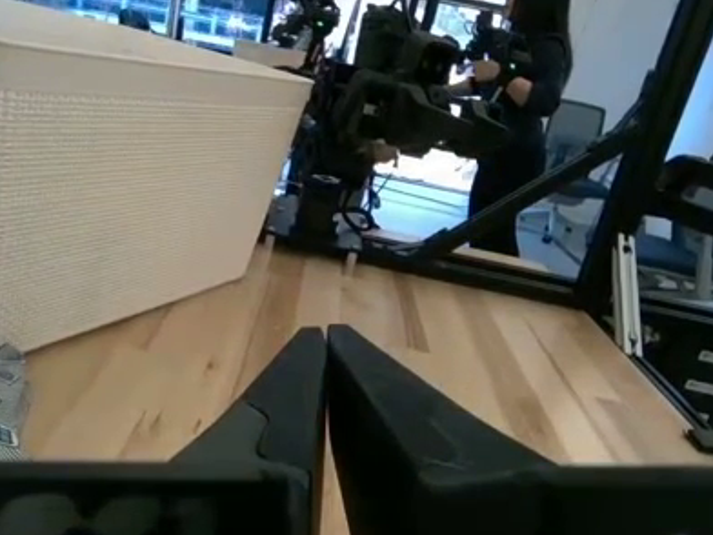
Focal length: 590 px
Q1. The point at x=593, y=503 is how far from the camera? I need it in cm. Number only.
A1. 3.8

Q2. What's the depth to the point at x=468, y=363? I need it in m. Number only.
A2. 0.581

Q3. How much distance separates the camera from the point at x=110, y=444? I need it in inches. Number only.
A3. 13.6

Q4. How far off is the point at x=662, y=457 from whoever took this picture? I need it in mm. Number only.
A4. 508

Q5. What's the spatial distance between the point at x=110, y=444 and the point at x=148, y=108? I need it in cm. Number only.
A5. 21.9

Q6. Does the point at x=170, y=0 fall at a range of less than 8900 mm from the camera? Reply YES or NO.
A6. YES

